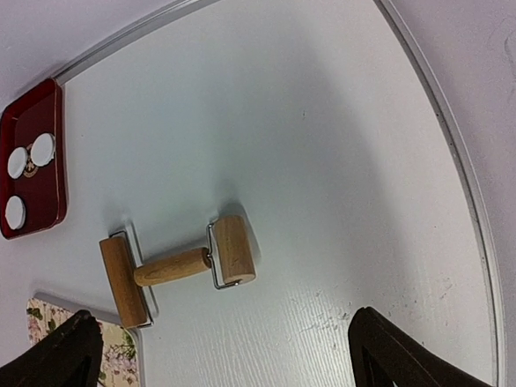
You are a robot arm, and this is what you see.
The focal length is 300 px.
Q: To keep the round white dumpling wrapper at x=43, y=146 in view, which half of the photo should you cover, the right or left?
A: Right
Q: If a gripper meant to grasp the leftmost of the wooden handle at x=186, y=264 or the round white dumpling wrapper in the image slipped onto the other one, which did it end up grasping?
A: The wooden handle
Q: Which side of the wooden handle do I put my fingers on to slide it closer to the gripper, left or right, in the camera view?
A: Left
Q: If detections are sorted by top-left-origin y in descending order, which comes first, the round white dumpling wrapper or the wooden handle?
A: The wooden handle
